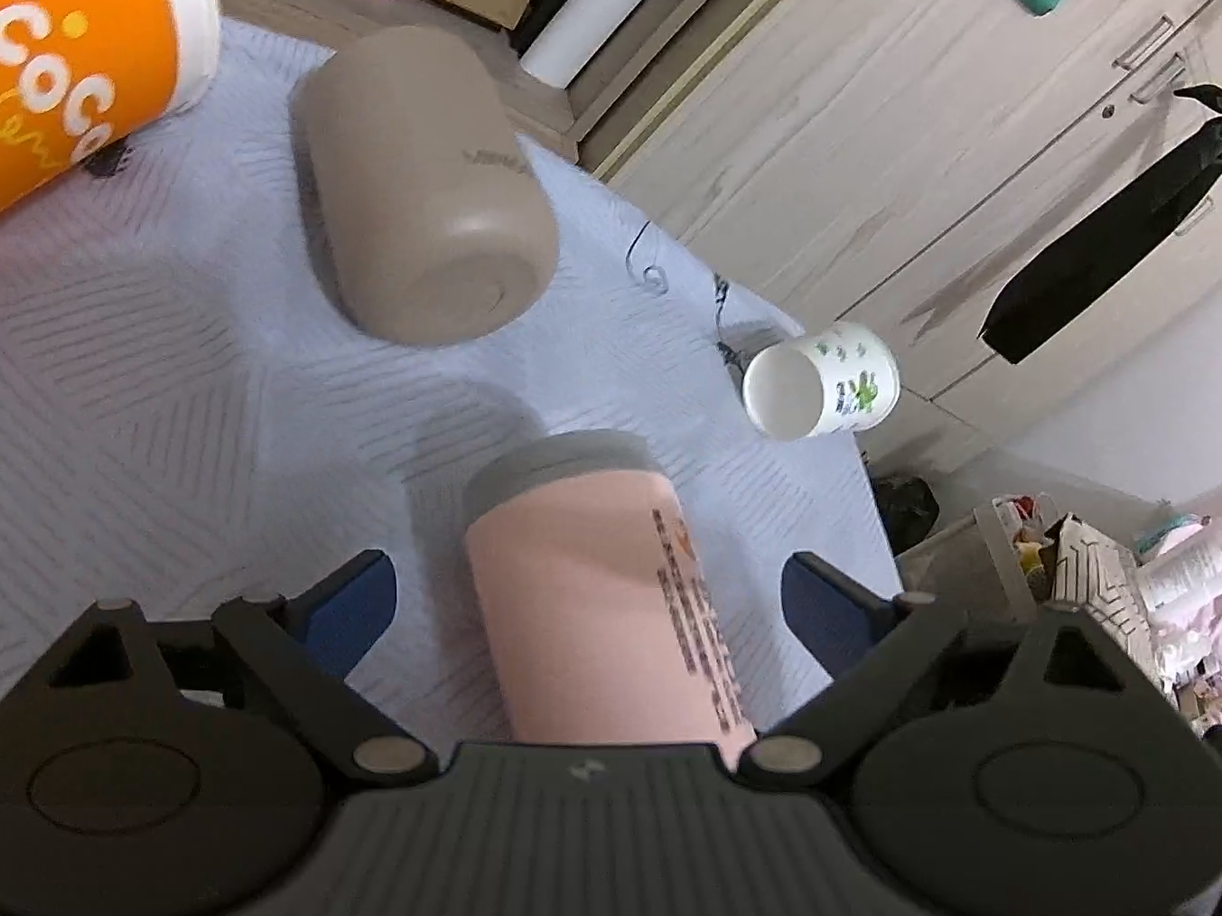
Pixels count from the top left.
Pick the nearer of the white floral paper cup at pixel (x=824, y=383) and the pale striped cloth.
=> That's the pale striped cloth.
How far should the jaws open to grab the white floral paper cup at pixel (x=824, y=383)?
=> About 54 mm across.
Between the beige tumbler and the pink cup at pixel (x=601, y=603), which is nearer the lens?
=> It looks like the pink cup is nearer.
